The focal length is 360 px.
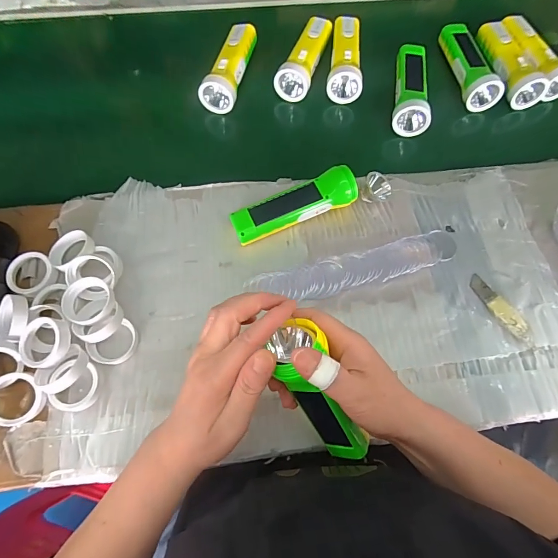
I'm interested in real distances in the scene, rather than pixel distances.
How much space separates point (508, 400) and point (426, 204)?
25.6 cm

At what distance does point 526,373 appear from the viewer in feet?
1.360

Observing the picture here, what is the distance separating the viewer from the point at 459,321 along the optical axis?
43.4 centimetres

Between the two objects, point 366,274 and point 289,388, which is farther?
point 366,274

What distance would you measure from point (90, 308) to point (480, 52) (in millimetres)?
641

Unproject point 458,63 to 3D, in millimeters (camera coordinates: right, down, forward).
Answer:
(260, -312, 521)

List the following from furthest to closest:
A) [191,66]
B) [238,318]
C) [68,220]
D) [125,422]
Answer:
[191,66]
[68,220]
[125,422]
[238,318]

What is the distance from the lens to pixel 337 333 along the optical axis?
294mm

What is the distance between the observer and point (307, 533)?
0.238m

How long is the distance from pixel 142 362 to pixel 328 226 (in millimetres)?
280

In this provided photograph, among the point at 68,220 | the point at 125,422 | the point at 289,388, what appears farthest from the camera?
the point at 68,220

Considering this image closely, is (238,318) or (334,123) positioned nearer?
(238,318)

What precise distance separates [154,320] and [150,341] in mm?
25

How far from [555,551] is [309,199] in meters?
0.373

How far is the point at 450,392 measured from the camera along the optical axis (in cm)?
40.4

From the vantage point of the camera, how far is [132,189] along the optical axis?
475 mm

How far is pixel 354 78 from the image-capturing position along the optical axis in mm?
513

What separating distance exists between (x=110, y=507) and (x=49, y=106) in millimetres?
772

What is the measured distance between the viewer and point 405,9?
0.661m

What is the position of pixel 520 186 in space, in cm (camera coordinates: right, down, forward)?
(33.0, -12.7, 49.3)

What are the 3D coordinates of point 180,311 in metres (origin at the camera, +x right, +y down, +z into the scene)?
(-0.118, 0.039, 0.429)

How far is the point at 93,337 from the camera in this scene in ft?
1.277

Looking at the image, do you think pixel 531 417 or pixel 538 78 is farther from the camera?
pixel 538 78
